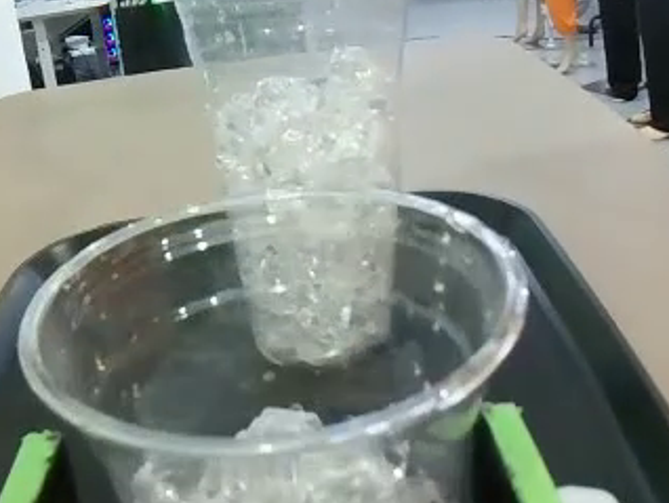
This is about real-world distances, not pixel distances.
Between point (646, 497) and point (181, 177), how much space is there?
362mm

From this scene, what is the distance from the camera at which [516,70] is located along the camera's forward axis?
62.5cm

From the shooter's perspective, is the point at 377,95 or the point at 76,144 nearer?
the point at 377,95

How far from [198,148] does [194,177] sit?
64 millimetres

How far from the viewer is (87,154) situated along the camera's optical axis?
21.97 inches

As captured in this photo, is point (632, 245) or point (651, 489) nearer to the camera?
point (651, 489)

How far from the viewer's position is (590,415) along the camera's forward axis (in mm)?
237

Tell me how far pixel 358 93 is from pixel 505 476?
15.8 cm

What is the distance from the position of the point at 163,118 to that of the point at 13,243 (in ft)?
0.782

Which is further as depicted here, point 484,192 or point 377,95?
point 484,192

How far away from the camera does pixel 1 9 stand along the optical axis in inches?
66.32

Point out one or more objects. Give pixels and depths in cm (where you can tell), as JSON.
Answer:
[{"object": "shorter cup", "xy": [278, 358]}, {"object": "taller cup", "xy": [303, 129], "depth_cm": 24.9}]

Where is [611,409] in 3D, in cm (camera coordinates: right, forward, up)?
(9.1, 23.8, -5.2)

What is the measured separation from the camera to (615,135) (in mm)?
466

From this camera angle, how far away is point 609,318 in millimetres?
267

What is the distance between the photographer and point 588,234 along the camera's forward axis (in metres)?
0.351

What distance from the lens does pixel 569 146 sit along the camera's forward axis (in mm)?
457

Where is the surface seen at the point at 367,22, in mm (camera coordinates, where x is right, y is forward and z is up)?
(12, 243, 74)
